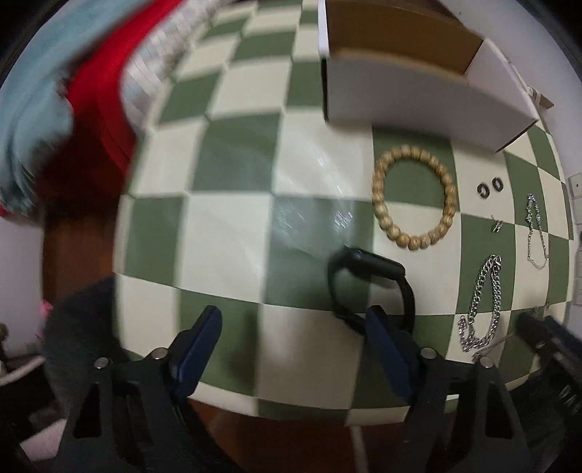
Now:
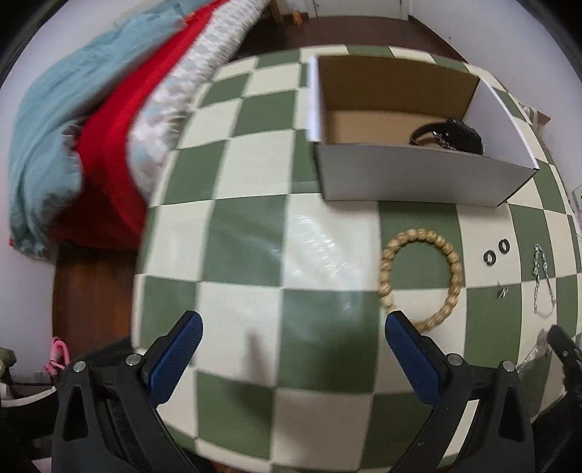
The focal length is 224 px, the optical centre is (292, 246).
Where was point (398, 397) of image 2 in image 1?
hidden
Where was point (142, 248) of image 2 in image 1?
[130, 173]
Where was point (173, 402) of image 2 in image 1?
[154, 333]
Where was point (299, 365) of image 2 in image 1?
[289, 278]
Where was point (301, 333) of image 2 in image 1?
[291, 240]
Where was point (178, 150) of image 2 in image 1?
[173, 81]
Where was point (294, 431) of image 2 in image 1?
[281, 359]
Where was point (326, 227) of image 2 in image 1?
[320, 141]
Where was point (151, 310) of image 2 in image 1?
[135, 232]
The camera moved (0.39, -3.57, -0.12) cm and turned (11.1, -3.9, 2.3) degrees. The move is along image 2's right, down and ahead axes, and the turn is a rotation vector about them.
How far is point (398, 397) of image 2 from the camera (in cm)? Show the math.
In image 1: hidden, so can't triangulate
Depth by eye ~ 12.3 cm
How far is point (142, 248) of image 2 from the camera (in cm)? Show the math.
In image 1: (130, 173)
Lens distortion: too large to triangulate
Depth by eye ~ 20.3 cm
